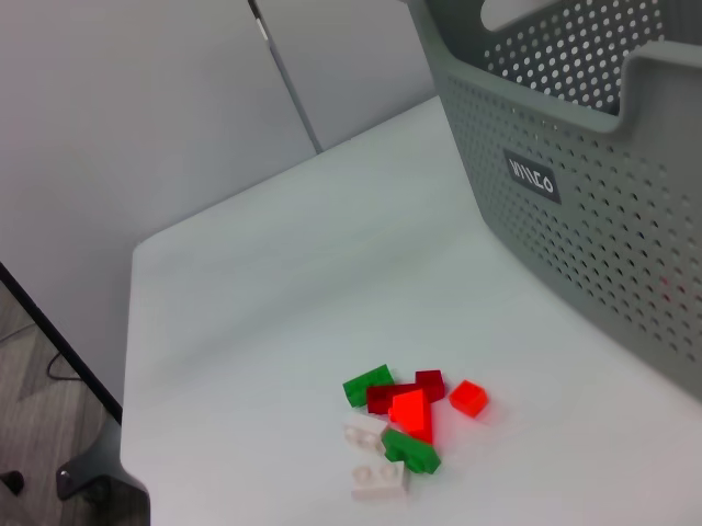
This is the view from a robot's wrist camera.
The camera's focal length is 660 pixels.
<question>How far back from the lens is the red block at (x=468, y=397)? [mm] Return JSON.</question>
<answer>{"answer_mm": 383}</answer>
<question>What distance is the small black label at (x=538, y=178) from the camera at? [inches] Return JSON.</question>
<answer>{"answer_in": 14.2}</answer>
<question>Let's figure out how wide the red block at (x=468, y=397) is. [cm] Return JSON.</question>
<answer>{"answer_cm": 1.9}</answer>
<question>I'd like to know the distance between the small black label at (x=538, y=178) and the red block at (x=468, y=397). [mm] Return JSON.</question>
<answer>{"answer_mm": 130}</answer>
